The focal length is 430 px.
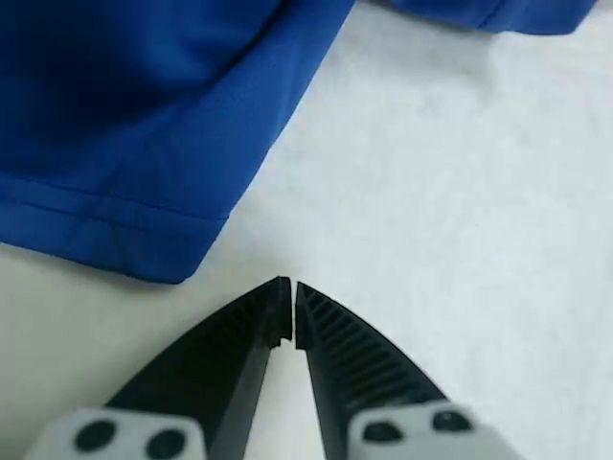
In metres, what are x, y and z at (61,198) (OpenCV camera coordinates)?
(-0.075, -0.009, 0.129)

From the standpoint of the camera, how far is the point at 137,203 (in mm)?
130

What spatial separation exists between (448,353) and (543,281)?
3.8 centimetres

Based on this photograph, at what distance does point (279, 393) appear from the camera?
12.8 cm

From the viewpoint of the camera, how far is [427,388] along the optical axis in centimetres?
8.6

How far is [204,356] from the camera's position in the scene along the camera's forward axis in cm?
9.8

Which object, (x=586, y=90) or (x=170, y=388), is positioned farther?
(x=586, y=90)

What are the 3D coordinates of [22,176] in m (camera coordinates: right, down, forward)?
(-0.087, -0.016, 0.129)

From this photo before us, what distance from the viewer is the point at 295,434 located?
0.416 feet

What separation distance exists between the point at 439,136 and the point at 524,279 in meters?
0.05

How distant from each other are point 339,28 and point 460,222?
0.240ft

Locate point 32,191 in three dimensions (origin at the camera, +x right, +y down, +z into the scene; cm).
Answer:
(-8.4, -1.2, 12.9)

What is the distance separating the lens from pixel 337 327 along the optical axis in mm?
106

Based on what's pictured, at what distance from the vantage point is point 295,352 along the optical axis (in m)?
0.13

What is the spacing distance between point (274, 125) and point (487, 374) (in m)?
0.10

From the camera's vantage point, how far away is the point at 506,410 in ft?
0.43

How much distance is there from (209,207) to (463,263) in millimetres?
80

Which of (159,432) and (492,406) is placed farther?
(492,406)

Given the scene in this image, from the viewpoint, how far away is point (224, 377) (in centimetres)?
9.1

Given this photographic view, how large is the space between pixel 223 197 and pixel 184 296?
0.03 m

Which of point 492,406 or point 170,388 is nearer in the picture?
point 170,388
